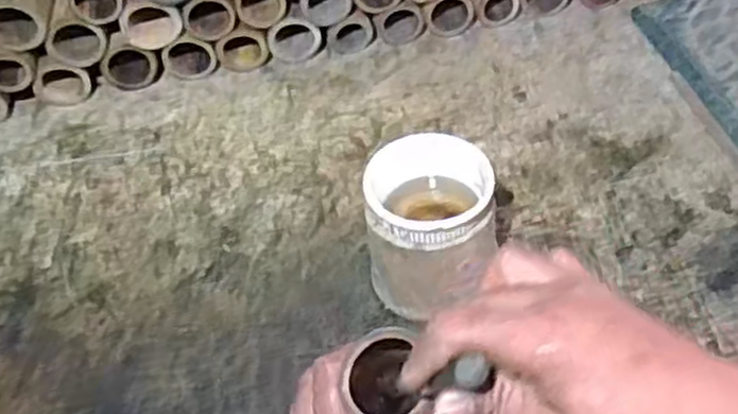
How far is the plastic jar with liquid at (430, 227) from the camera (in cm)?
63.1
